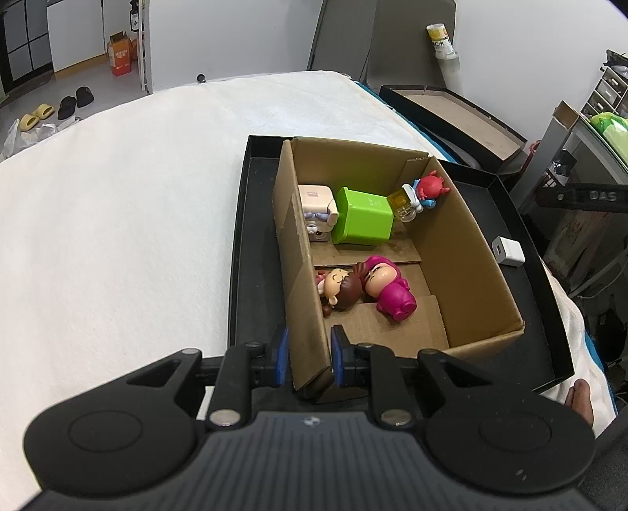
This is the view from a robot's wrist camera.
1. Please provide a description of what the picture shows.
The picture shows a black gripper in front of an open cardboard box that holds several small toys and stands in a black tray on a cloth-covered table.
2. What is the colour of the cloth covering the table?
The cloth covering the table is white.
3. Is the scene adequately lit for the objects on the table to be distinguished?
Yes, the scene is brightly lit and the objects on the table are clearly distinguishable.
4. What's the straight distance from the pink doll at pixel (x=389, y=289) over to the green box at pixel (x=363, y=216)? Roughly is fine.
3 inches.
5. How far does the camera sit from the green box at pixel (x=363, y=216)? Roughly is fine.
11 inches.
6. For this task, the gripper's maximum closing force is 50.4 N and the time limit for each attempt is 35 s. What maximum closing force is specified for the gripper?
50.4 N
